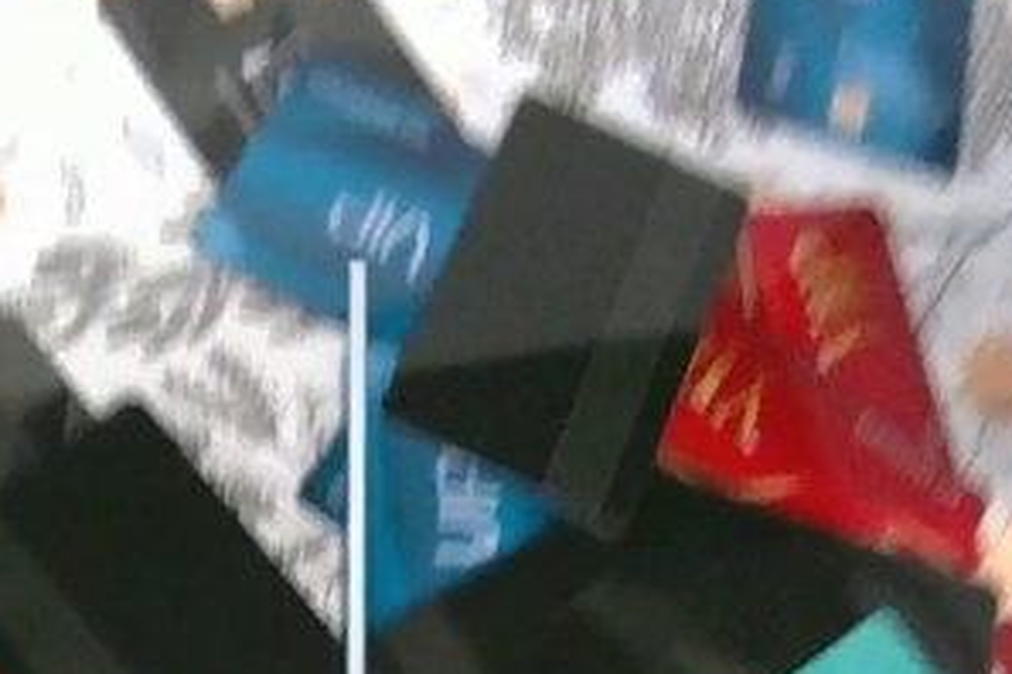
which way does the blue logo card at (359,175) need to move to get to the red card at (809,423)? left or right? Right.
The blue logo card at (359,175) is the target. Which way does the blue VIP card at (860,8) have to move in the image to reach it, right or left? Left.
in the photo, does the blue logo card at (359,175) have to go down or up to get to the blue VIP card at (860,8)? Up.
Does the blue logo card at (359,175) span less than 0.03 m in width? No.
